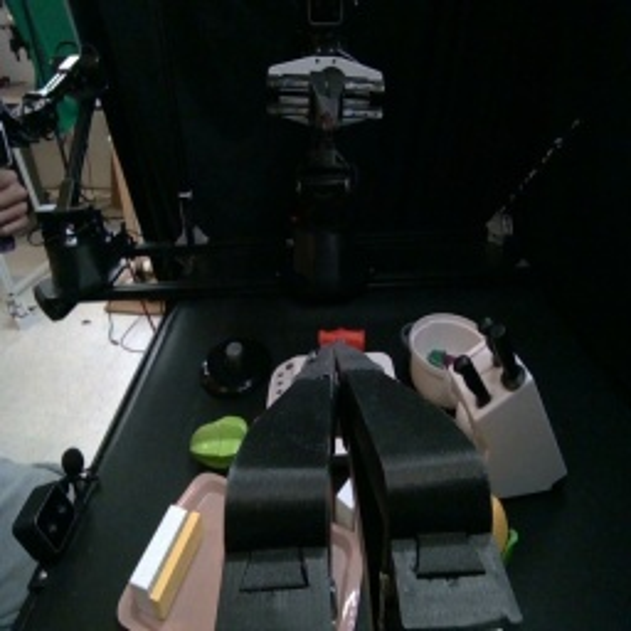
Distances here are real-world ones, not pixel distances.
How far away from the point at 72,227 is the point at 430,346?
26.95 inches

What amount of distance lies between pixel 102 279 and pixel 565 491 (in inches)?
32.77

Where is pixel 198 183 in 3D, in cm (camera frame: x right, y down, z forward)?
(-26.4, -21.6, 85.7)

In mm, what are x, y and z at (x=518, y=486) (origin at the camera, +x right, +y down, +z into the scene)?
(231, 149, 441)

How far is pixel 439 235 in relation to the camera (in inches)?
35.36

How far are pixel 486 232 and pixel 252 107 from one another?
0.573 metres

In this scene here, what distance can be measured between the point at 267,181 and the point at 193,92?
7.80 inches

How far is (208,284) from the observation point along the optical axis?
0.787 m

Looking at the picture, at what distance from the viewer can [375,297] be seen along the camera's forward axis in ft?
2.555

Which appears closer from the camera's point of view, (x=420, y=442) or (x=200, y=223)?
(x=420, y=442)

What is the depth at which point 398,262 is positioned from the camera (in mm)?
853

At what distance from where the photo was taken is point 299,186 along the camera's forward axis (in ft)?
2.369

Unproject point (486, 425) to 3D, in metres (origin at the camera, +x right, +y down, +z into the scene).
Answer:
(0.176, 0.087, 0.402)

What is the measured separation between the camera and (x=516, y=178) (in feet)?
2.790

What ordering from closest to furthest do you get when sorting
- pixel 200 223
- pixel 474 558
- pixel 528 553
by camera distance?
pixel 474 558 < pixel 528 553 < pixel 200 223

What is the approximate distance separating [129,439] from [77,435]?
45.68 inches

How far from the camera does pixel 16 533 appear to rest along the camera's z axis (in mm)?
376

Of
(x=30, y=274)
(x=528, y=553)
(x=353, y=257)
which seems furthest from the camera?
(x=30, y=274)

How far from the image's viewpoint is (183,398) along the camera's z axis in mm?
579

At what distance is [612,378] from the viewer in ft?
1.947

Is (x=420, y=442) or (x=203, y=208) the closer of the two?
(x=420, y=442)

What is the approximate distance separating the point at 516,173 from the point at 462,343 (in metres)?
0.416

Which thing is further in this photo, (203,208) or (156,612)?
(203,208)
